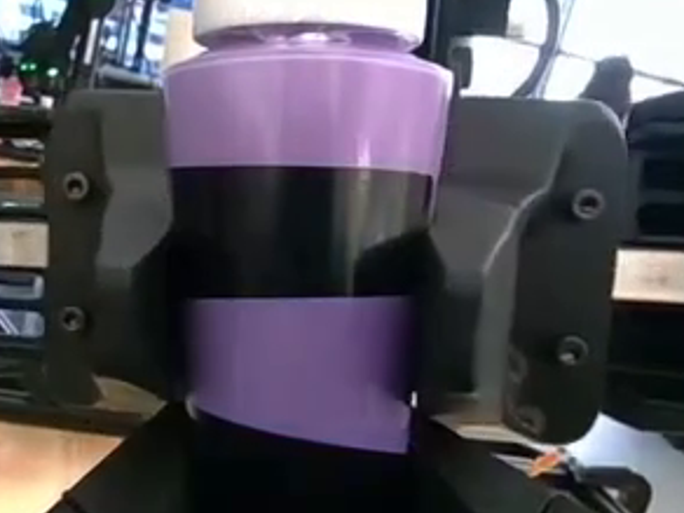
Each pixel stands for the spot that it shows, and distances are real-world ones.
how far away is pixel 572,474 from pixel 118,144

719 mm

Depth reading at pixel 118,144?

127 mm

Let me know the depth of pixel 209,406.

81 mm

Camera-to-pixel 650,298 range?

152 mm

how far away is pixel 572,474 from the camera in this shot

758 mm

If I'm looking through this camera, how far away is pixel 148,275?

75 mm

